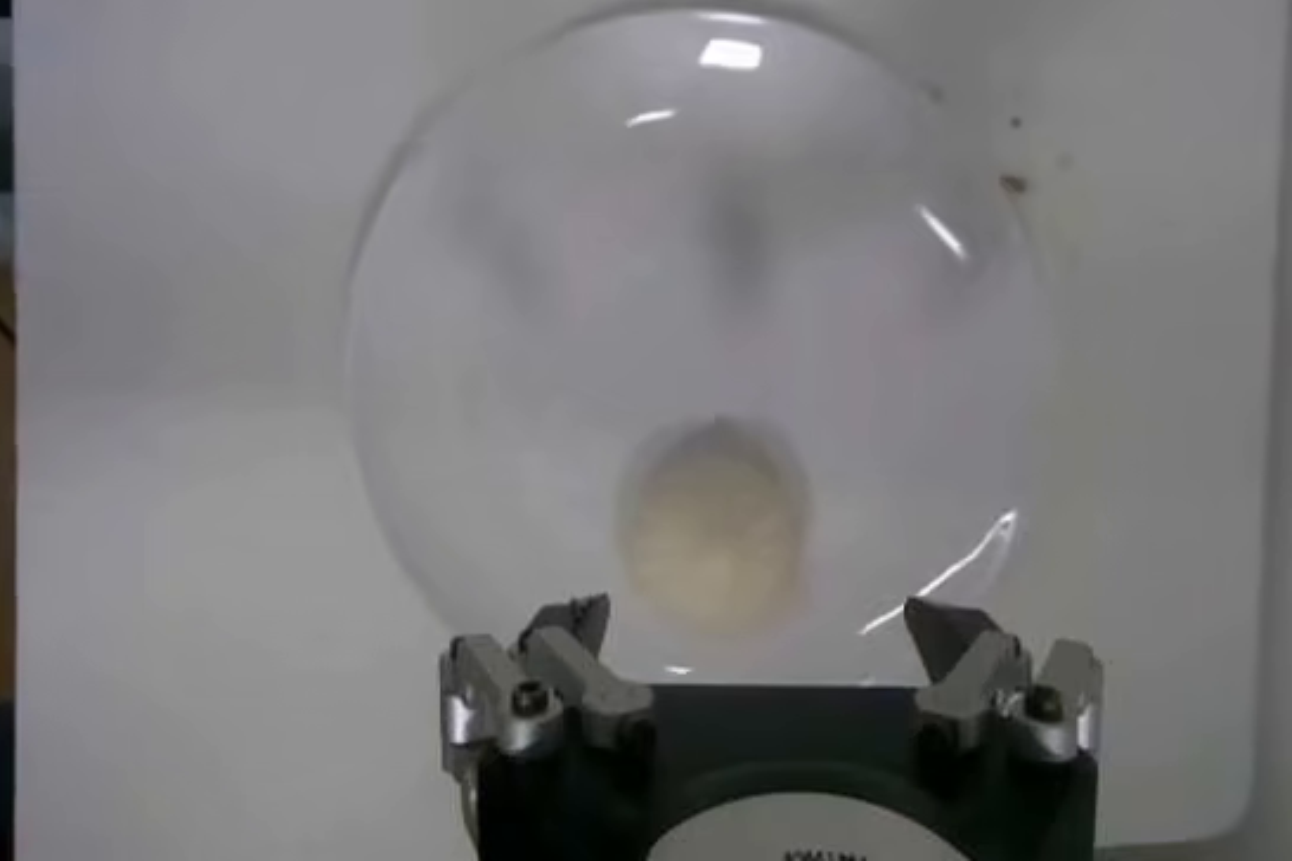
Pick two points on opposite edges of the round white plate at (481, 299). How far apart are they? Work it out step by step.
Real span ~ 33.4 cm
Edge pixels: (349, 342), (1054, 348)
Apparent span = sqrt((1054 - 349)**2 + (348 - 342)**2) = 705 px
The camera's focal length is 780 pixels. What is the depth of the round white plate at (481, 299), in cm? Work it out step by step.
Distance = focal length * real span / apparent span = 780 * 33.4 / 705 = 37.0 cm
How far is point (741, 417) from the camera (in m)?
0.372
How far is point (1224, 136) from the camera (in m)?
0.406
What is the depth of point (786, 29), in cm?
35.8
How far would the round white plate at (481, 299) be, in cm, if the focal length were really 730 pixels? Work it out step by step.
Distance = focal length * real span / apparent span = 730 * 33.4 / 705 = 34.6 cm
